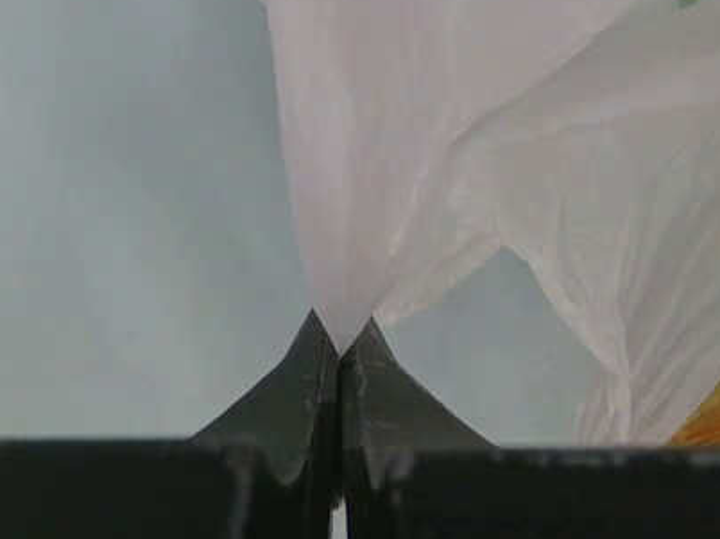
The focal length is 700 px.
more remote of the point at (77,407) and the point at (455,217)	point at (77,407)
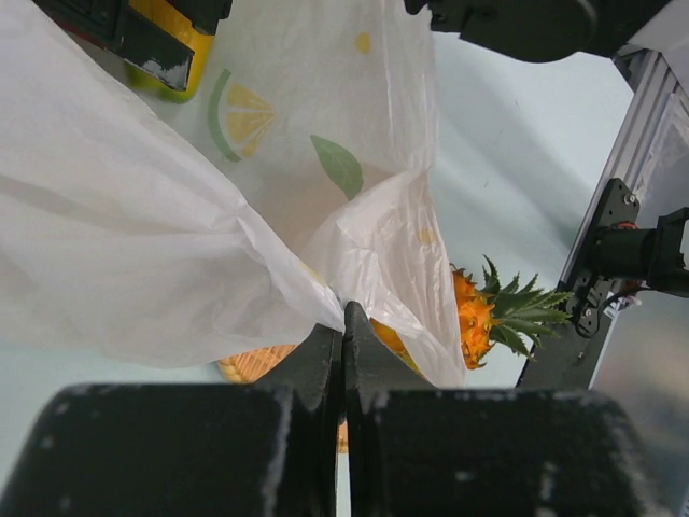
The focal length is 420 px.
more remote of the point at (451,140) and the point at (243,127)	point at (451,140)
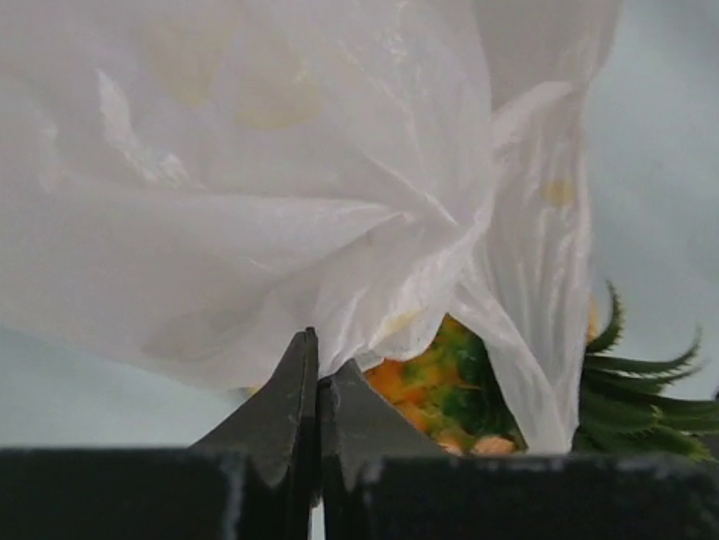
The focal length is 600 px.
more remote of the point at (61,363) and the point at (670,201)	point at (670,201)
